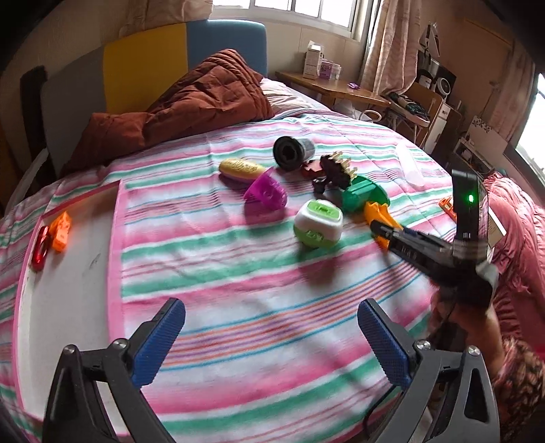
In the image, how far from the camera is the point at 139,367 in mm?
56

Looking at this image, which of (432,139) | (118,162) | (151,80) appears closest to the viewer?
(118,162)

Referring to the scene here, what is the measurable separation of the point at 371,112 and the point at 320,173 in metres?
0.860

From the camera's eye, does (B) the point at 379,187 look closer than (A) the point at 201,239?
No

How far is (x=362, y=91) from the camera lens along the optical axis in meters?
0.921

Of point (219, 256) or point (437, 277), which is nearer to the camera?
point (437, 277)

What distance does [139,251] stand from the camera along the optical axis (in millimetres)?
203

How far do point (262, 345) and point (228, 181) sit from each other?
0.225 meters

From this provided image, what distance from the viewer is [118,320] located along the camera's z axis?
0.458 feet

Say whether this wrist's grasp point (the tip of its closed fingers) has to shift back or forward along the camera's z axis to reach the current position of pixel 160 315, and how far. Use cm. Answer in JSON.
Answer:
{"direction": "back", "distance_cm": 4.3}

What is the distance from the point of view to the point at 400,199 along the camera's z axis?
31.9 cm

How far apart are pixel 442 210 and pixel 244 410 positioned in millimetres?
477

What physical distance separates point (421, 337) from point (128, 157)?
1.768 feet

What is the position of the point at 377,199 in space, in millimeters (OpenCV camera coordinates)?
(156, -56, 273)

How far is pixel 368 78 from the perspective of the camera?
1.115 metres

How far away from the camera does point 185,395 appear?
0.403 ft

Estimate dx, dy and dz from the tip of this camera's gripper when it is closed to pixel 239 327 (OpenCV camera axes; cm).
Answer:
(-2.6, 4.3, 3.9)

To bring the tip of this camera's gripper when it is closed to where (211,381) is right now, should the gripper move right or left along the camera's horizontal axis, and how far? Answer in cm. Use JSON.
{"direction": "left", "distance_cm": 4.7}

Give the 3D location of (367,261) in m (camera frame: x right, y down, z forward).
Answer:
(0.115, 0.028, 0.229)

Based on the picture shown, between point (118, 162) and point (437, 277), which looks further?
point (118, 162)

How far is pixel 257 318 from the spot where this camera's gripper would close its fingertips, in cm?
6.0

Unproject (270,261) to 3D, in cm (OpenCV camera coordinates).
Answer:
(0.0, 2.4, 21.8)

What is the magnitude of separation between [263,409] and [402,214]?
32.9 centimetres

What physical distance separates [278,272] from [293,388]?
4.51 inches

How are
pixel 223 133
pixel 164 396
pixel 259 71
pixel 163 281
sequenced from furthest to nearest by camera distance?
1. pixel 259 71
2. pixel 223 133
3. pixel 163 281
4. pixel 164 396

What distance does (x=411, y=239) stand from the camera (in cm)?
18.0

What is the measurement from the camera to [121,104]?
570 millimetres
